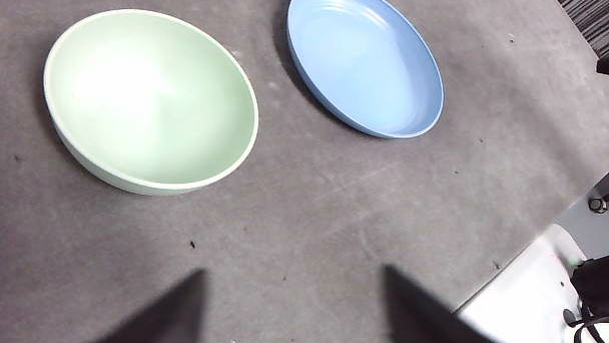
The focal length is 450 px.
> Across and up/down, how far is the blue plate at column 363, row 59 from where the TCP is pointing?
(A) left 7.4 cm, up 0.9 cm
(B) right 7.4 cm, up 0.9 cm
B
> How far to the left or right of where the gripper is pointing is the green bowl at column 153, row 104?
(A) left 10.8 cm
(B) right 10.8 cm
A
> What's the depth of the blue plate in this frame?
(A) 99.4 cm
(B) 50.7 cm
B
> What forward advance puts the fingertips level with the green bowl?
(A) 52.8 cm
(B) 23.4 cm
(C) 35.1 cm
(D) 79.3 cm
B
